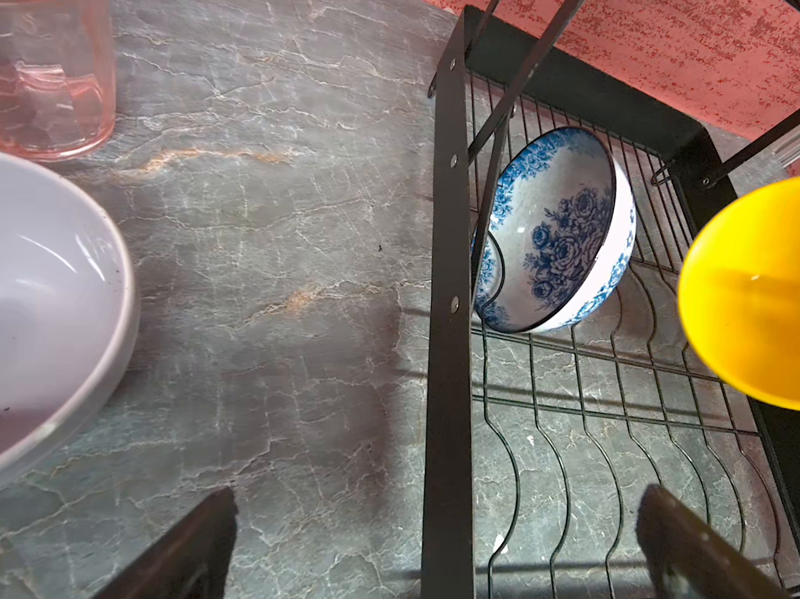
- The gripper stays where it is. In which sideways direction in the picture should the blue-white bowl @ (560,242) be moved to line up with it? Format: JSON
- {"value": "left"}
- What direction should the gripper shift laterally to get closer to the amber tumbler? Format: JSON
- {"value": "left"}
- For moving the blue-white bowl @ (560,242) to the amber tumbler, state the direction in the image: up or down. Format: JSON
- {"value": "up"}
